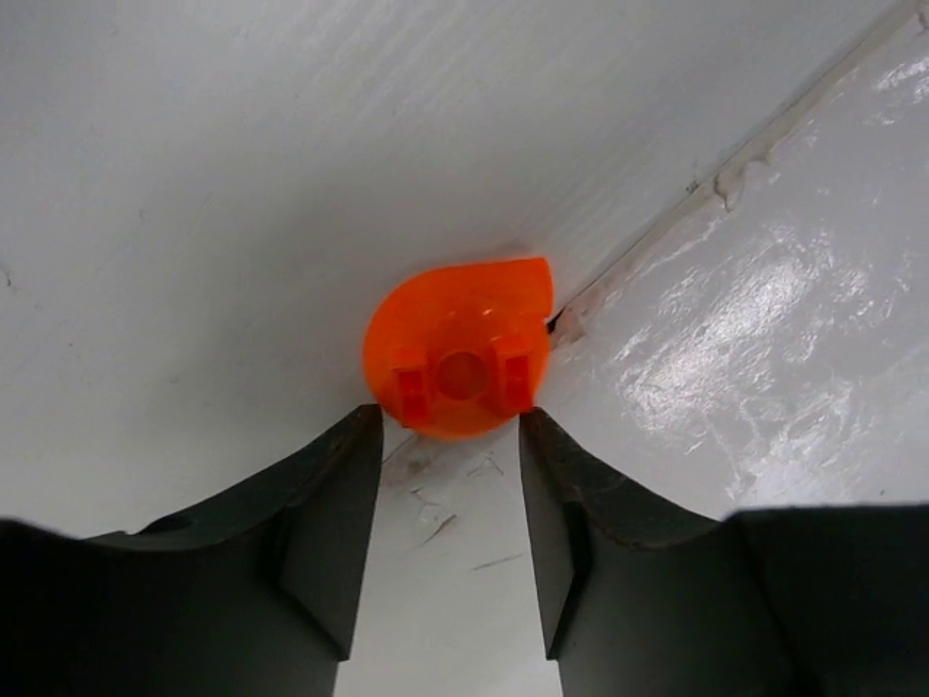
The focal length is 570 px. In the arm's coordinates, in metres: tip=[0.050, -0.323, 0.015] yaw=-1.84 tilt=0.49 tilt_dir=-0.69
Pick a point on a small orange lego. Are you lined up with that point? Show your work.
Small orange lego: pixel (456, 341)
Going straight down, the gripper lands at: (446, 418)
Gap right in the image ≈ 0.002 m
Gap up in the image ≈ 0.024 m
Image right, in the arm's axes = (cos(yaw), sin(yaw)) = (cos(-1.84), sin(-1.84)) = (-0.266, -0.964)
Image up, in the arm's axes = (-sin(yaw), cos(yaw)) = (0.964, -0.266)
Move = gap right × image right + gap up × image up = 0.002 × (-0.266, -0.964) + 0.024 × (0.964, -0.266) = (0.023, -0.008) m
Target = tip + move = (0.050, -0.323) + (0.023, -0.008) = (0.073, -0.331) m
Length of the move = √(0.023² + (-0.008)²) = 0.024 m
Lined up (within 0.02 m)? 0.024 ≥ 0.02, so no
